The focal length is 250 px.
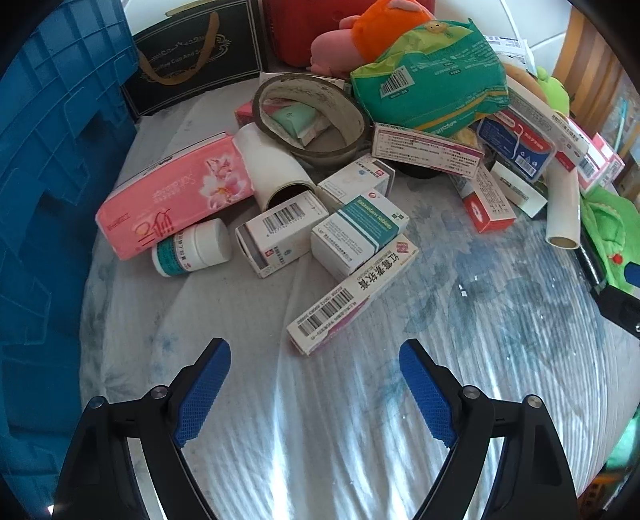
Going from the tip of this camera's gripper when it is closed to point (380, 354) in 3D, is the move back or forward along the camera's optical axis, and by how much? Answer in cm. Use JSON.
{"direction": "forward", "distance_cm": 2.3}

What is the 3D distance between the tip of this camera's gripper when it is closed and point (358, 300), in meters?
0.033

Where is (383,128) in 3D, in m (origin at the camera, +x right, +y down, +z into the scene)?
(0.054, -0.115, 0.166)

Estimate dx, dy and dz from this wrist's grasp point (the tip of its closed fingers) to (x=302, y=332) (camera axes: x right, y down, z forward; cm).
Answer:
(-0.7, -0.1, 0.5)

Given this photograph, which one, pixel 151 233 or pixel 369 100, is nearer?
pixel 151 233

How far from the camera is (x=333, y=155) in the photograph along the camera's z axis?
17.6 cm

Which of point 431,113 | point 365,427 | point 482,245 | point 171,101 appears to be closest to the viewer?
point 365,427

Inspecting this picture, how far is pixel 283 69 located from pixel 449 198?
14.70 inches

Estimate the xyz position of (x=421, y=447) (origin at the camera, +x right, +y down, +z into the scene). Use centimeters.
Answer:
(7.1, 11.8, 12.5)

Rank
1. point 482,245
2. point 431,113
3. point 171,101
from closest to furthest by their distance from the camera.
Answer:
point 431,113
point 482,245
point 171,101

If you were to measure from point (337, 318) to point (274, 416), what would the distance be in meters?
0.078

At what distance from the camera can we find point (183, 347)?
15.5 centimetres

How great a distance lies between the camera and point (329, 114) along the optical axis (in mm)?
202

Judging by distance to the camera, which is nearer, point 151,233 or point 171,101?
point 151,233

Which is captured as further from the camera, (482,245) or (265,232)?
(482,245)

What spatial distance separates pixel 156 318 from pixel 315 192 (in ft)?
0.518

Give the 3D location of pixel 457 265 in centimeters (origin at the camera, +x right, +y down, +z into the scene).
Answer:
(11.6, -0.6, 17.6)

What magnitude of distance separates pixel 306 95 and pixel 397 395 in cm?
25.8

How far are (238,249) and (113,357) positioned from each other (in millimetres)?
149

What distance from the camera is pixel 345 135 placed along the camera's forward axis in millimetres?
206

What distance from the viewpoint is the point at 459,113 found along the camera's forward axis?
0.498 feet

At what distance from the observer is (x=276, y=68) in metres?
0.334

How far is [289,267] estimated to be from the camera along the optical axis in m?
0.180

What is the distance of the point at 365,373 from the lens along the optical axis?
14.8cm

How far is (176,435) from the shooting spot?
53 mm

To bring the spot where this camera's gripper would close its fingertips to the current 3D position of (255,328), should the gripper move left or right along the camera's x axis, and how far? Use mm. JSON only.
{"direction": "left", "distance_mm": 40}

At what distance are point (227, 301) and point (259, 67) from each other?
1.362 ft
